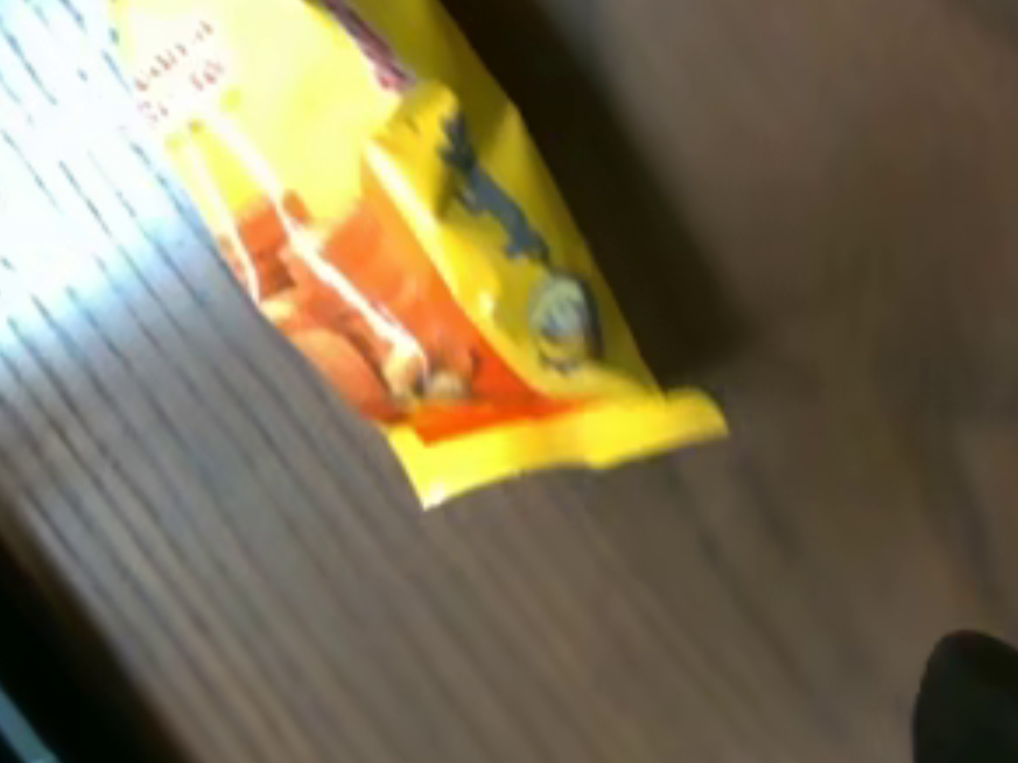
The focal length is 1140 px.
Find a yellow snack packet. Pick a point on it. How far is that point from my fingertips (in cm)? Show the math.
Where the fingertips would meet: pixel (347, 727), depth ≈ 9.5 cm
Yellow snack packet: pixel (334, 120), depth ≈ 15.0 cm
Ahead = object depth − fingertip depth = 15.0 − 9.5 = 5.5 cm
Right of the fingertips ≈ -0.2 cm
Down from the fingertips ≈ -6.0 cm
Total distance = √(ahead² + right² + down²) = √(5.5² + (-0.2)² + (-6.0)²) = 8.1 cm
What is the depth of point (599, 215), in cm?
18.4
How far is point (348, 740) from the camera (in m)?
0.22
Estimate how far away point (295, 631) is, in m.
0.21
